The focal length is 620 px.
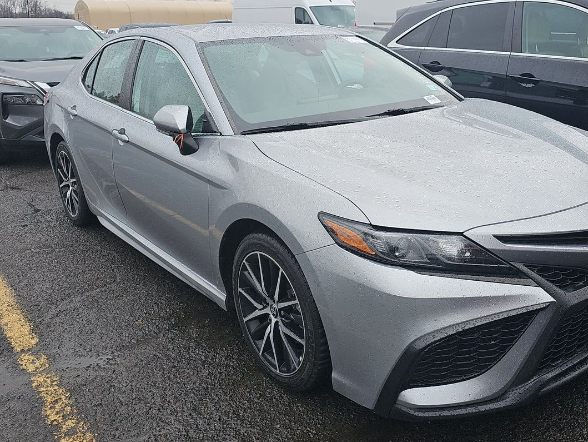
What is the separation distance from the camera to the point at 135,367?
306 cm

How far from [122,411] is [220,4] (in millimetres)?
43824

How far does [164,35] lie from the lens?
3.58m

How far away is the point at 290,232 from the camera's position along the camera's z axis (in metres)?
2.38

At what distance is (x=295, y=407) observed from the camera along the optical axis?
8.68 feet

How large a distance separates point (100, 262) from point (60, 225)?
3.37ft

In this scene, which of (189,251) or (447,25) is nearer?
(189,251)

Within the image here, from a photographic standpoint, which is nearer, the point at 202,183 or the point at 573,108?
the point at 202,183

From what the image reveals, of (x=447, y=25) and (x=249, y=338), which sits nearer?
(x=249, y=338)

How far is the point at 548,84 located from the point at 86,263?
141 inches

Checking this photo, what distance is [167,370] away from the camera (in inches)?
119

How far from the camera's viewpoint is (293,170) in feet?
8.19

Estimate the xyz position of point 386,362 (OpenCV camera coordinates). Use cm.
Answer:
(32, 49, 215)

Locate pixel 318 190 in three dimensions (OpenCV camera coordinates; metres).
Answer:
(0.09, -0.11, 2.34)

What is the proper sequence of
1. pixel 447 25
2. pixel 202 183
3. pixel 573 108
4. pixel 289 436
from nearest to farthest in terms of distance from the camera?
pixel 289 436 < pixel 202 183 < pixel 573 108 < pixel 447 25

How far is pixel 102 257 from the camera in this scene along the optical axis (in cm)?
446

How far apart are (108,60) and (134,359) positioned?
2129 millimetres

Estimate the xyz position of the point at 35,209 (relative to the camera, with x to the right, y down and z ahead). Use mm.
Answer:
(-2241, -107, 5677)

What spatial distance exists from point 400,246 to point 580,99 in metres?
2.92

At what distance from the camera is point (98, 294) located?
3879mm

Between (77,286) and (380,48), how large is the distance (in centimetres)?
241

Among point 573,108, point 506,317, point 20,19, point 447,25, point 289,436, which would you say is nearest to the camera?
point 506,317

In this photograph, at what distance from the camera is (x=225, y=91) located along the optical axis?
3.05 meters
